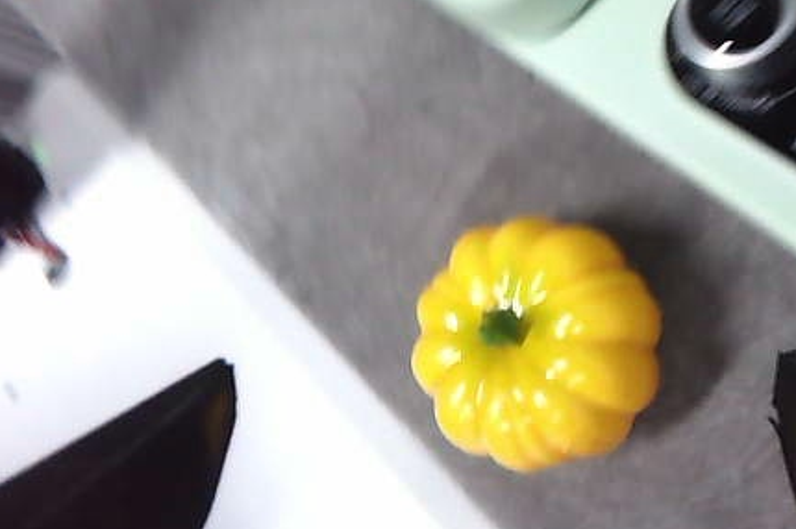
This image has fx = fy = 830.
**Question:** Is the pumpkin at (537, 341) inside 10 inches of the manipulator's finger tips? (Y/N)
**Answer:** Y

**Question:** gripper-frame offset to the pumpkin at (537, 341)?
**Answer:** 0.4 inches right, 2.5 inches down, 4.5 inches forward

